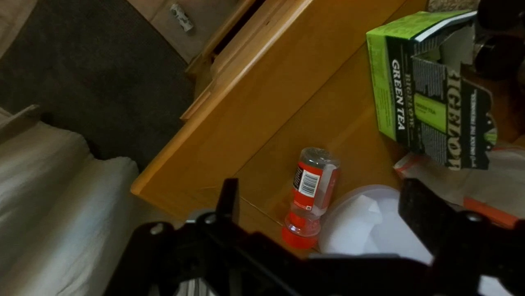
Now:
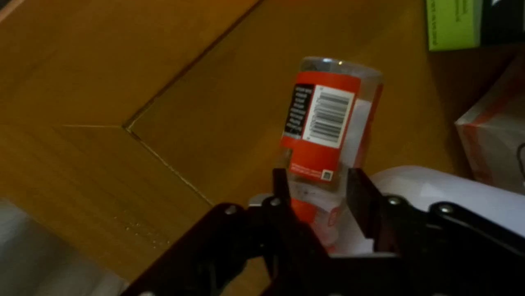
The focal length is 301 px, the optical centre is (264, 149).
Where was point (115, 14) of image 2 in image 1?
[219, 141]
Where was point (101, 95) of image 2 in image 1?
[214, 174]
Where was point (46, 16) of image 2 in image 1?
[191, 148]
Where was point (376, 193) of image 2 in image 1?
on the gripper
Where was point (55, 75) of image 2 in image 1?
[195, 170]
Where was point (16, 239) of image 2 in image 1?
[116, 206]
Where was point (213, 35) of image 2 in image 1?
[263, 141]
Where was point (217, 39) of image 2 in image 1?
[265, 142]
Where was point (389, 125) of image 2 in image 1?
[358, 167]
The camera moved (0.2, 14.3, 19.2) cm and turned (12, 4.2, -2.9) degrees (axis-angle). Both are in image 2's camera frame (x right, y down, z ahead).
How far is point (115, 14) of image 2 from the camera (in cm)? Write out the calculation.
Same point in image 1: (219, 141)
Lens distortion: small
With the camera's turn undone = (219, 141) rotated by (-12, -4.2, 2.9) degrees = (194, 202)
Shift in y = 202 − 14 = 188 px
Pixels from centre = 202 − 149 = 53 px
Depth = (focal length × move down − pixels from centre × move ahead) ÷ shift = (301 × 14.3 − 53 × 19.2) ÷ 188 = (4304.3 − 1017.6) ÷ 188 = 3286.7 ÷ 188 = 17.5 cm
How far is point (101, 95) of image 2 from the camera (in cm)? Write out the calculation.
Same point in image 1: (214, 174)
Lens distortion: small
With the camera's turn undone = (214, 174) rotated by (-12, -4.2, 2.9) degrees = (186, 237)
Shift in y = 237 − 95 = 142 px
Pixels from centre = 237 − 149 = 88 px
Depth = (focal length × move down − pixels from centre × move ahead) ÷ shift = (301 × 14.3 − 88 × 19.2) ÷ 142 = (4304.3 − 1689.6) ÷ 142 = 2614.7 ÷ 142 = 18.4 cm
